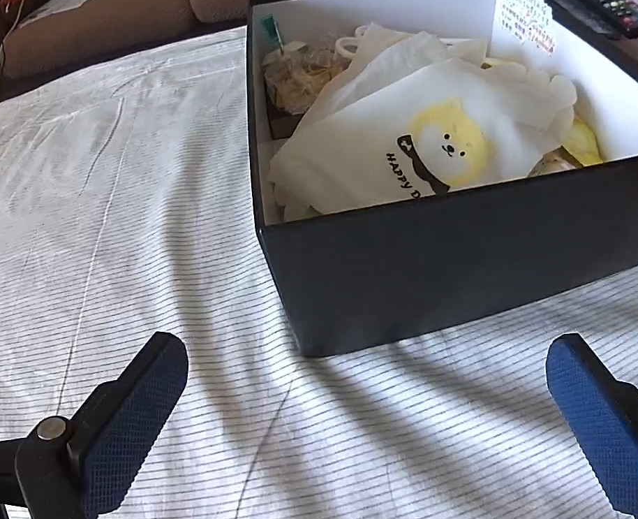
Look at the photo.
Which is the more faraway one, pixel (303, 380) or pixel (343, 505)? pixel (303, 380)
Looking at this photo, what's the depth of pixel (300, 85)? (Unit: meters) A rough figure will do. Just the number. 0.35
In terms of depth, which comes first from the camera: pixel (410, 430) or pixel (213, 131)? pixel (410, 430)
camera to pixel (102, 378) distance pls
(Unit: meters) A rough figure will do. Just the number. 0.26
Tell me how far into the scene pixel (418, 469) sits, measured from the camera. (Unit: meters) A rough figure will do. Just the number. 0.21
